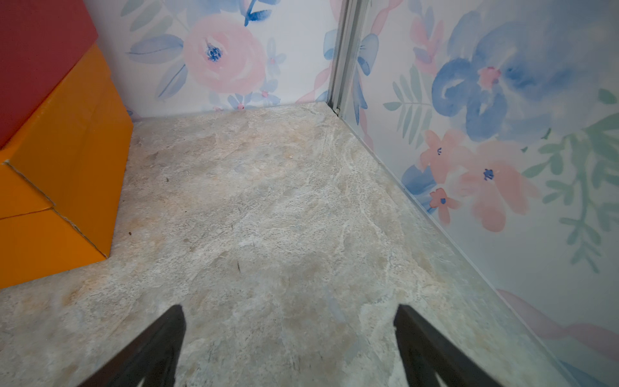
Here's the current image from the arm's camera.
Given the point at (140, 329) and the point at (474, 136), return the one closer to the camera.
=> The point at (140, 329)
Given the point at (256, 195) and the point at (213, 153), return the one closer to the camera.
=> The point at (256, 195)
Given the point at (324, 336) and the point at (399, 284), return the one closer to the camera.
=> The point at (324, 336)
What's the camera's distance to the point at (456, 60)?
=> 26.0cm
